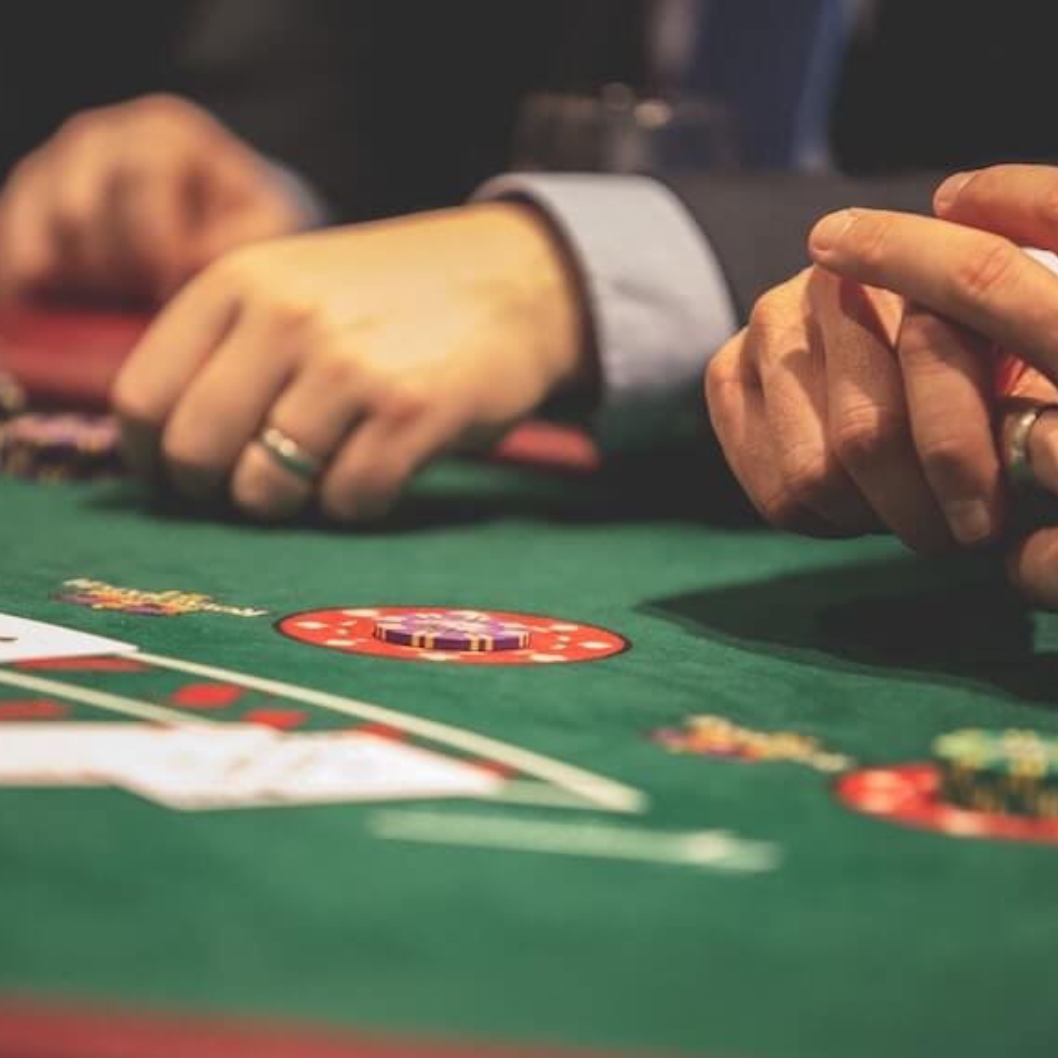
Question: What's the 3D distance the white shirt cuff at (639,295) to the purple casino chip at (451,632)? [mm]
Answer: 269

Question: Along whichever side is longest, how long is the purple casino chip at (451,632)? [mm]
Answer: 37

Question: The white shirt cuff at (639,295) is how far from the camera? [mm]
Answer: 1000

